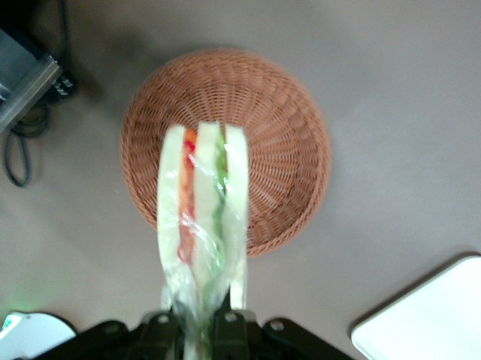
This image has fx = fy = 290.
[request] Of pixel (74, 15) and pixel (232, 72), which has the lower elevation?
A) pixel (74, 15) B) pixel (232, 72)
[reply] A
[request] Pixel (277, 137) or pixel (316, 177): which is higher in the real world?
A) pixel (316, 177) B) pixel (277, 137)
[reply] A
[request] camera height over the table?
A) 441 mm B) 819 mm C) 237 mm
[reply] A
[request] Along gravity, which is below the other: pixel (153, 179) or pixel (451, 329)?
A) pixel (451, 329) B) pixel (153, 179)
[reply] A
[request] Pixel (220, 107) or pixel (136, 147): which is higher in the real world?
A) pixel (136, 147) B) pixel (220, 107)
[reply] A
